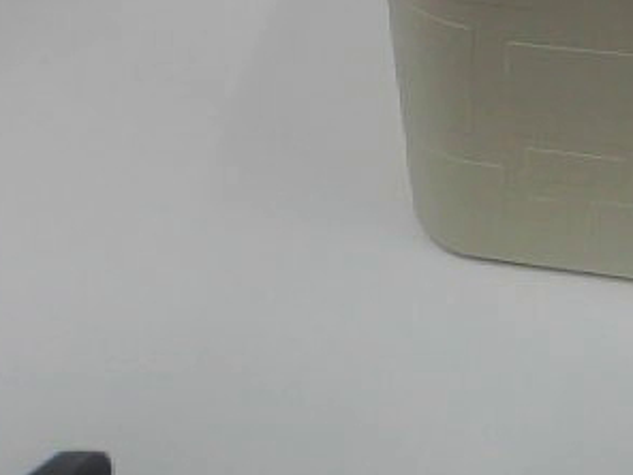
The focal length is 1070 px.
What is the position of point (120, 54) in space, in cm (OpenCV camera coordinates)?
(-10.0, -9.4, 56.5)

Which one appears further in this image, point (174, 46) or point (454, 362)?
point (174, 46)

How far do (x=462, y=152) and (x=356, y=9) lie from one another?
0.688 ft

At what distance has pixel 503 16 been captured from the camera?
0.331m

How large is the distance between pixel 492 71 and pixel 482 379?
13.0 centimetres

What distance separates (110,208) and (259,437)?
141 mm

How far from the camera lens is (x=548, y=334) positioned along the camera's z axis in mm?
429

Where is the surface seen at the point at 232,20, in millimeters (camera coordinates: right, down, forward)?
(-44, -115, 577)

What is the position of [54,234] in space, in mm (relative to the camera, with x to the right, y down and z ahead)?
(-115, -1, 489)

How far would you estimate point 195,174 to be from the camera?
0.506 metres

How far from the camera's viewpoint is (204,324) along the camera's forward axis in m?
0.450

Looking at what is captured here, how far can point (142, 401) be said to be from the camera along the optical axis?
0.428 m

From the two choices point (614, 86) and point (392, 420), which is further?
point (392, 420)

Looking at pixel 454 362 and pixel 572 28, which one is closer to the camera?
pixel 572 28

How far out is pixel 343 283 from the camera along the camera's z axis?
0.456 meters

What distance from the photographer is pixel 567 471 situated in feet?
1.277

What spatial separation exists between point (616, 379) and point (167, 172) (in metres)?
0.227

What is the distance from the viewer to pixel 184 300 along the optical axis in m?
0.458

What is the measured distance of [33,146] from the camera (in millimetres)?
526

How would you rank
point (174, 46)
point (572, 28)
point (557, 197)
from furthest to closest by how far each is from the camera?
point (174, 46) → point (557, 197) → point (572, 28)

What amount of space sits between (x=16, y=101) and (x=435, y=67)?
267 millimetres

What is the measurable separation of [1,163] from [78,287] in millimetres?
90

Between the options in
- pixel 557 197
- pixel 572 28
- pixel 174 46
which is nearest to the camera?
pixel 572 28
